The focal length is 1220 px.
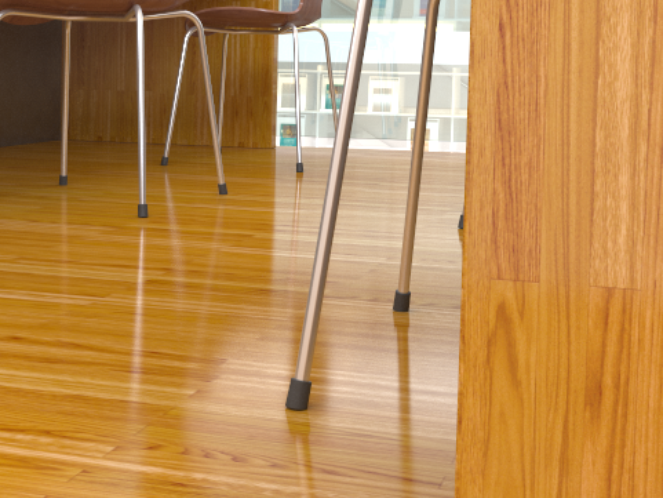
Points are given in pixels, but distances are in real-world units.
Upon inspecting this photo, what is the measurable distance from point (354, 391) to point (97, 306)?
41cm

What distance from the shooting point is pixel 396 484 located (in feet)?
2.64

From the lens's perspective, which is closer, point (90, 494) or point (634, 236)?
point (634, 236)

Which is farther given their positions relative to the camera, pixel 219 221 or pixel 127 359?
pixel 219 221

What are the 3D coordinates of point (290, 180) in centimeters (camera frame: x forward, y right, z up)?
(280, -9, 16)

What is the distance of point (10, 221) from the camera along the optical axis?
6.47ft

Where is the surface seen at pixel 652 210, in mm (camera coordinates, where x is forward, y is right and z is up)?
(611, 155, 19)

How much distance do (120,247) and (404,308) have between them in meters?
0.54

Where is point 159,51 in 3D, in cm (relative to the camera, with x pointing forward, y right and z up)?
(382, -54, 62)

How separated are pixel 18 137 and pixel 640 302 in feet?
10.7

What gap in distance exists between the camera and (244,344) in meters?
1.18

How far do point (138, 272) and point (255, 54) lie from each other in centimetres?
229

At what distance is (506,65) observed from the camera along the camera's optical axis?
62 centimetres

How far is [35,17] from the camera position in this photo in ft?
7.63

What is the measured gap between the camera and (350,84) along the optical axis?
96cm

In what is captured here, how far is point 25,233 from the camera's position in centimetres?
184

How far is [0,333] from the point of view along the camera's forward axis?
1181 millimetres

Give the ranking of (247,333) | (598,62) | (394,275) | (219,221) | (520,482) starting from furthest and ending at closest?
(219,221) > (394,275) > (247,333) > (520,482) > (598,62)

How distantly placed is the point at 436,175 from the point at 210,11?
0.70 meters

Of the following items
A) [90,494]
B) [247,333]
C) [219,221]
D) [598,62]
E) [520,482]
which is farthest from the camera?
[219,221]

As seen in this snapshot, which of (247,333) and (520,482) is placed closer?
(520,482)

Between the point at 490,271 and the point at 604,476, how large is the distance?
116 millimetres

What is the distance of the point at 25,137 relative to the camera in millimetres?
3712
